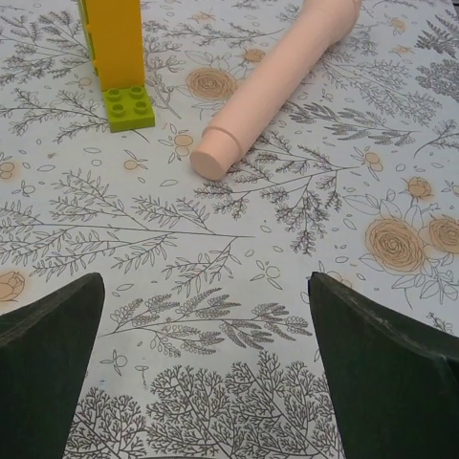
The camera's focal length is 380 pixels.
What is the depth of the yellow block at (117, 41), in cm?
24.4
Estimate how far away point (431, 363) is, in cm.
6.8
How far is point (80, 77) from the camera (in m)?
0.29
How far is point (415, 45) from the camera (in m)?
0.35
